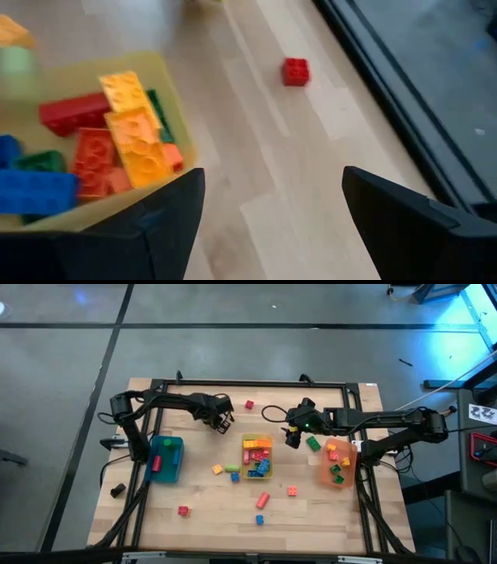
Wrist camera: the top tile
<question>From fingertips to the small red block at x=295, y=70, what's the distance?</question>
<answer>I estimate 24.5 cm.</answer>
